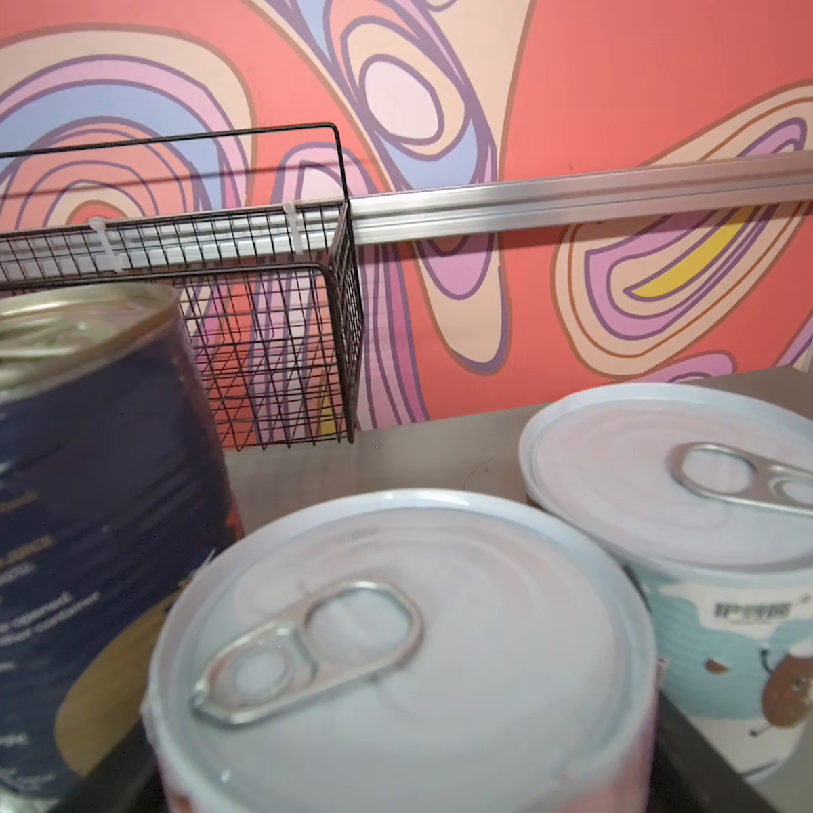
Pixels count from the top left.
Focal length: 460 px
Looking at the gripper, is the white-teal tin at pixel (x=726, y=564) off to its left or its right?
Right

